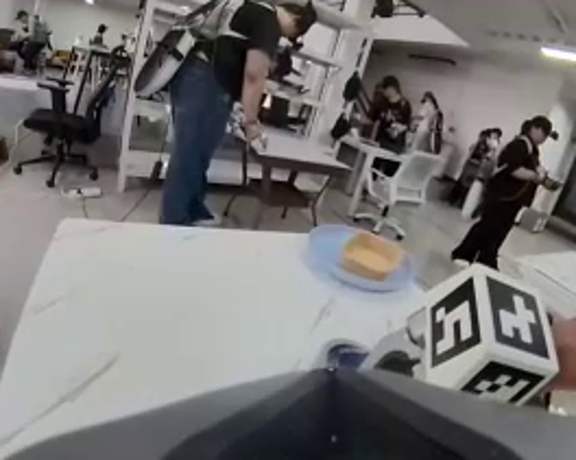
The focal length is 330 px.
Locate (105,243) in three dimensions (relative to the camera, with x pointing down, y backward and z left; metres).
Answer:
(0.025, -0.541, 0.317)

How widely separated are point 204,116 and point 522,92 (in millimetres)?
5030

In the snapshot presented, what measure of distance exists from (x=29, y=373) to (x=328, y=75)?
3563 millimetres

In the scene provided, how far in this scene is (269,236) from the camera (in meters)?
0.736

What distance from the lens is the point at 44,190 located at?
209.7 centimetres

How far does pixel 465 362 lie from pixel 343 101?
328.5 centimetres

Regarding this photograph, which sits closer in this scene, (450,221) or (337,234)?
(337,234)

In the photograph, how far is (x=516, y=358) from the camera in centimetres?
15.7

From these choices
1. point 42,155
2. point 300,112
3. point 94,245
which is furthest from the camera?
point 300,112

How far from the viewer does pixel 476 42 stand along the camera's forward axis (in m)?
3.963

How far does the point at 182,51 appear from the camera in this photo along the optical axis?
1516 mm

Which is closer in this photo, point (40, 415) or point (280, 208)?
point (40, 415)

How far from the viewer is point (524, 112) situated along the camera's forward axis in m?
4.156

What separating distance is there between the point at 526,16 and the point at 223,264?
4.586 metres

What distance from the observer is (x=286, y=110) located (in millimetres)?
3678

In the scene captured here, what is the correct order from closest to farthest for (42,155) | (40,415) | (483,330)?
(483,330)
(40,415)
(42,155)

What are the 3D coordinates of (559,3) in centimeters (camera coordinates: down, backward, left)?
(-233.3, -227.9, -274.9)

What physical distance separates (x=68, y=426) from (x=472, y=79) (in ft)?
20.001

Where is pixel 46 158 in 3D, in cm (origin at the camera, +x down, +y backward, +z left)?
(-56.0, -235.2, 196.7)

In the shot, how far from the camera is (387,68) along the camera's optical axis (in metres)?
5.614

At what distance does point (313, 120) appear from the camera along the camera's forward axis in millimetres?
3501

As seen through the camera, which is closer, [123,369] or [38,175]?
[123,369]

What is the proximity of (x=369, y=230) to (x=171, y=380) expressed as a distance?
2895 mm
